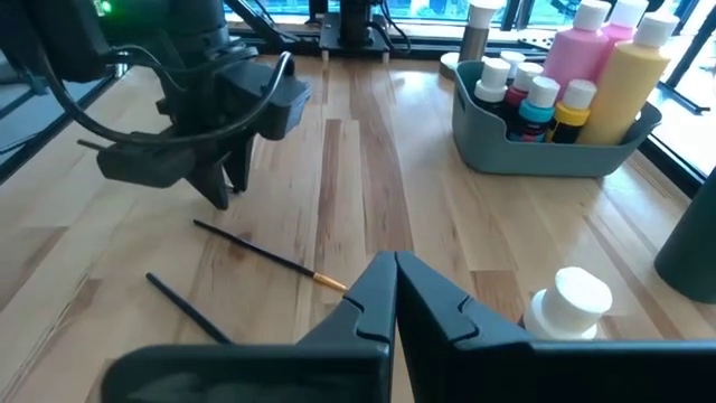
Question: Someone wants to drag the grey bin near [498, 156] to the tall yellow bottle near [638, 62]. Do they drag it right or left in the picture?
Answer: Right

Question: For the grey bin near [498, 156] to reach the tall yellow bottle near [638, 62], which vertical direction in the image does it need to move?
Answer: Up

Question: hey, quick one: which side does the small bottle near [567, 122] need to scoot toward to be centred horizontally in the picture?
Answer: Left

Question: Does the small bottle near [567, 122] stay within the width that fits between gripper fingers opened to 5 cm? Answer yes or no.
Answer: Yes

